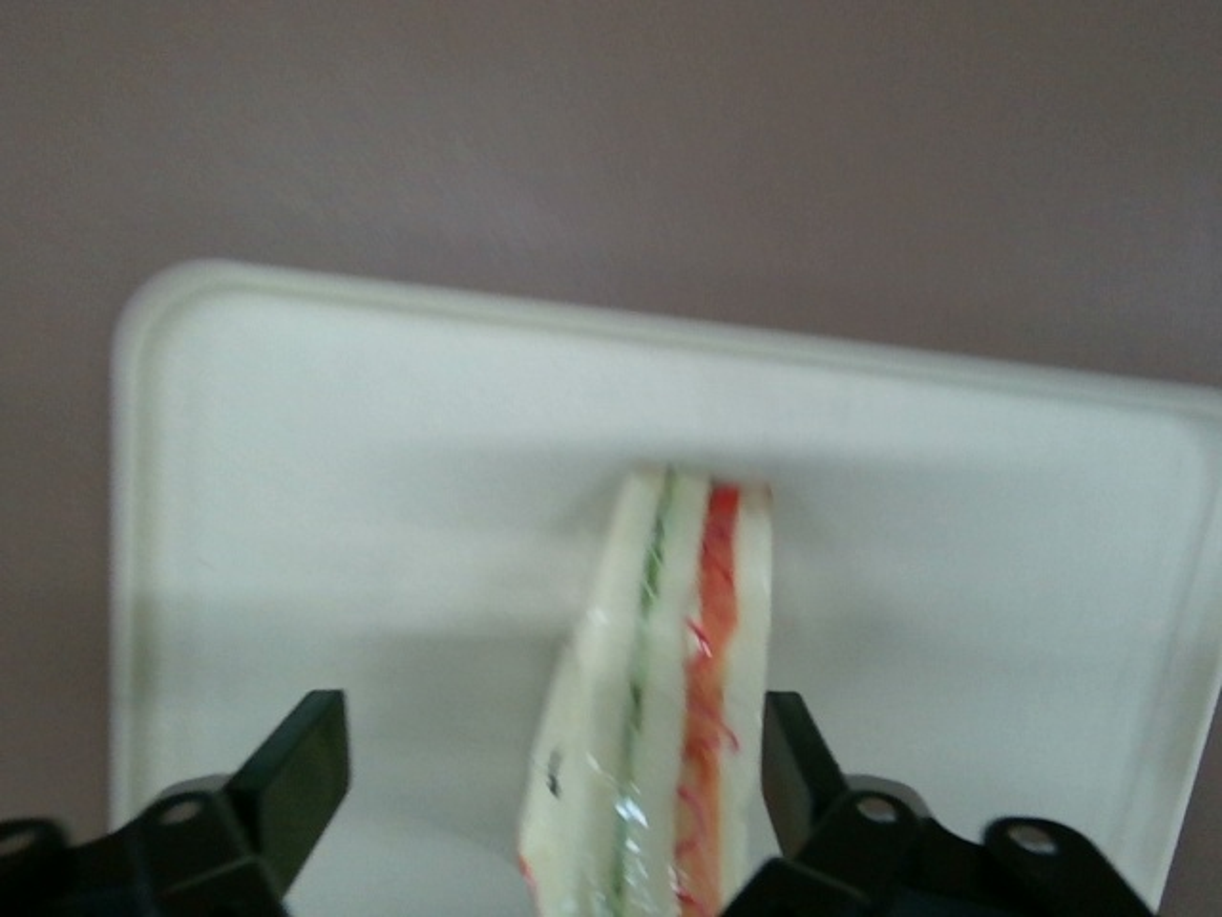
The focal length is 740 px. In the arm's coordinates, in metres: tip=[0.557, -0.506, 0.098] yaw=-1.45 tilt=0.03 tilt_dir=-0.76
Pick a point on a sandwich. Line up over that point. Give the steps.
Sandwich: pixel (667, 709)
Going straight down, the gripper lands at: (572, 582)
Error right in the image ≈ 0.026 m
Error up in the image ≈ -0.013 m
Image right, in the arm's axes = (cos(yaw), sin(yaw)) = (cos(-1.45), sin(-1.45)) = (0.121, -0.993)
Image up, in the arm's axes = (-sin(yaw), cos(yaw)) = (0.993, 0.121)
Move = error right × image right + error up × image up = 0.026 × (0.121, -0.993) + (-0.013) × (0.993, 0.121) = (-0.010, -0.027) m
Target = tip + move = (0.557, -0.506) + (-0.010, -0.027) = (0.547, -0.533) m
Distance to move = √((-0.010)² + (-0.027)²) = 0.029 m
Lined up before moving (within 0.02 m)? 0.029 ≥ 0.02, so no
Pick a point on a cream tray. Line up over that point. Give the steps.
Cream tray: pixel (344, 478)
Going straight down, the gripper lands at: (572, 582)
Error right in the image ≈ -0.076 m
Error up in the image ≈ 0.037 m
Image right, in the arm's axes = (cos(yaw), sin(yaw)) = (cos(-1.45), sin(-1.45)) = (0.121, -0.993)
Image up, in the arm's axes = (-sin(yaw), cos(yaw)) = (0.993, 0.121)
Move = error right × image right + error up × image up = -0.076 × (0.121, -0.993) + 0.037 × (0.993, 0.121) = (0.028, 0.080) m
Target = tip + move = (0.557, -0.506) + (0.028, 0.080) = (0.585, -0.426) m
Distance to move = √(0.028² + 0.080²) = 0.085 m
Lined up before moving (within 0.02 m)? 0.085 ≥ 0.02, so no
